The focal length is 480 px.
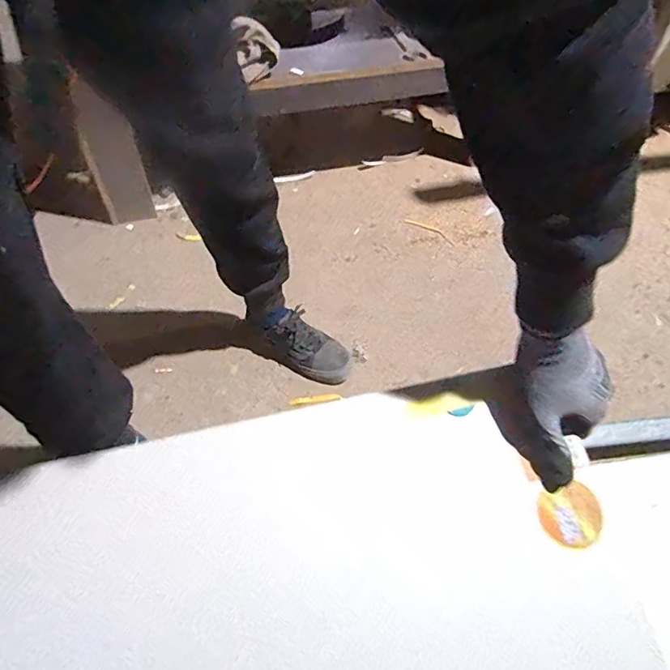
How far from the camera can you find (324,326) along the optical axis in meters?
1.087

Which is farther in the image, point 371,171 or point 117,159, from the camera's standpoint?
point 371,171

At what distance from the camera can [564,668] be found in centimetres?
60.2

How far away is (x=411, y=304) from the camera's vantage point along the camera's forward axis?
3.869 ft

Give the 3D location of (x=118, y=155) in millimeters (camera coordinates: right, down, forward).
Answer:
(-565, -470, 1259)

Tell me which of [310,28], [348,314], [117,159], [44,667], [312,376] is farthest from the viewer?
[310,28]

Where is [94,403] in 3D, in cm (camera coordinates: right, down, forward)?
(-30.6, 8.7, 61.2)

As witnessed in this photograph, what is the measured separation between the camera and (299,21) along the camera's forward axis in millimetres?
1500

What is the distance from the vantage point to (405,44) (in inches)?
51.93

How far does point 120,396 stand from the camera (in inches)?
26.15

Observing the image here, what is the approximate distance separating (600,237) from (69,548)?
2.329ft

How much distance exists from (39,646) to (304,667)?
1.017 ft

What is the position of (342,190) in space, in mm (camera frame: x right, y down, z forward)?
(22, -442, 1473)

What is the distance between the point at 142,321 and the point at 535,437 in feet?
3.046

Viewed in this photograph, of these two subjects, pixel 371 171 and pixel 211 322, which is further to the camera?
pixel 371 171

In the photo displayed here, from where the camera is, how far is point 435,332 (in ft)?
3.701

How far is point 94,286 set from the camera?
1.154 m

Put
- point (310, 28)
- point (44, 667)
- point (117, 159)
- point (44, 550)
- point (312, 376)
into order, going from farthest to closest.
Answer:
point (310, 28)
point (117, 159)
point (312, 376)
point (44, 550)
point (44, 667)

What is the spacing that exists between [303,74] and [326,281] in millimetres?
521

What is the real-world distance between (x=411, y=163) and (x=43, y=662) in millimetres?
1472

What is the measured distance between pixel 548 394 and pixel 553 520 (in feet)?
0.361

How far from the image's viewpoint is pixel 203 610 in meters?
0.642

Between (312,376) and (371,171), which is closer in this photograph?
(312,376)
